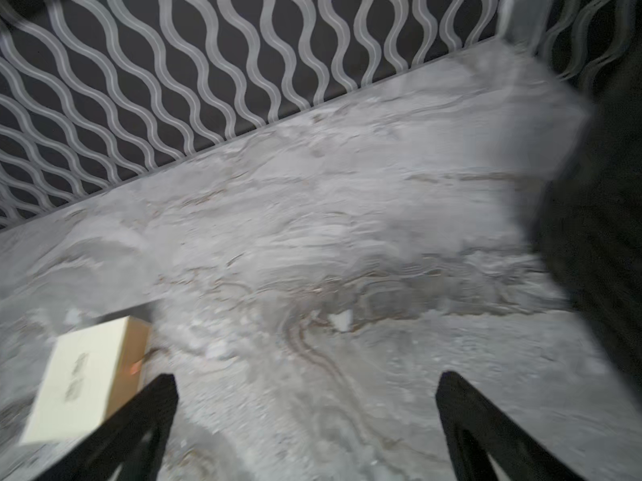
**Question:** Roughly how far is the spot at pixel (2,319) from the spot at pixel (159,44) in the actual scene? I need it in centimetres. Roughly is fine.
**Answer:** approximately 43 cm

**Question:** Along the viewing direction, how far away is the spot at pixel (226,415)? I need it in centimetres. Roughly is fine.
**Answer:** approximately 24 cm

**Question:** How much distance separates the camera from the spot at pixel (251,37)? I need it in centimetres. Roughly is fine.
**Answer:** approximately 36 cm

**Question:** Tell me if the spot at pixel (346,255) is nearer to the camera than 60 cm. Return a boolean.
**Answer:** true

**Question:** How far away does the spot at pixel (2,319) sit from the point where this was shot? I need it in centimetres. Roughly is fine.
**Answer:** approximately 37 cm

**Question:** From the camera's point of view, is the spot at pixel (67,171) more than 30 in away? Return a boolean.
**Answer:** false

